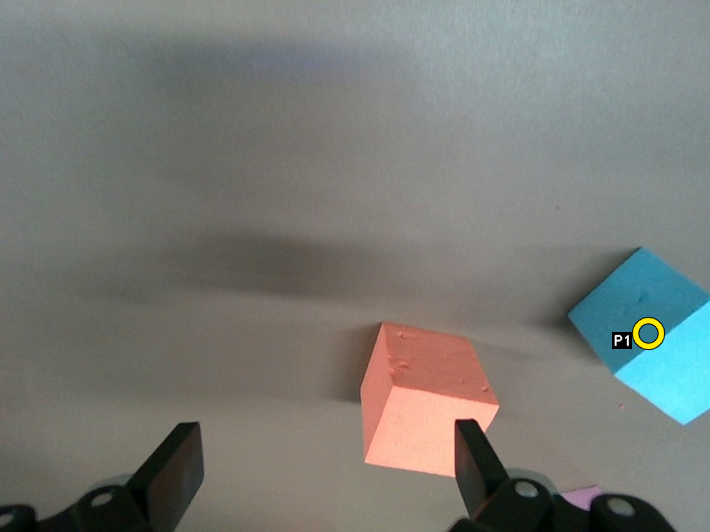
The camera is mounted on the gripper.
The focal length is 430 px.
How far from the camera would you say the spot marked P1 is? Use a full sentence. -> Looking through the camera, the spot marked P1 is about 21.9 cm away.
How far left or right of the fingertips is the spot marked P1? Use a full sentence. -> Seen from the wrist camera, the spot marked P1 is offset from the fingertips by 16.1 cm to the right.
